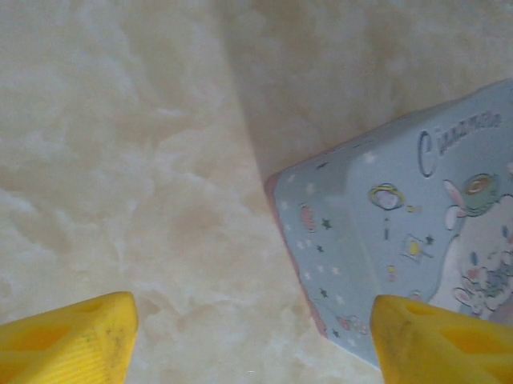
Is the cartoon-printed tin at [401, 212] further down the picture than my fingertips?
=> No.
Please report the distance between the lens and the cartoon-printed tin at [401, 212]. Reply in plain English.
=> The depth is 15.0 cm.
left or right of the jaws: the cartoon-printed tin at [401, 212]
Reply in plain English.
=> From what I can see, right.
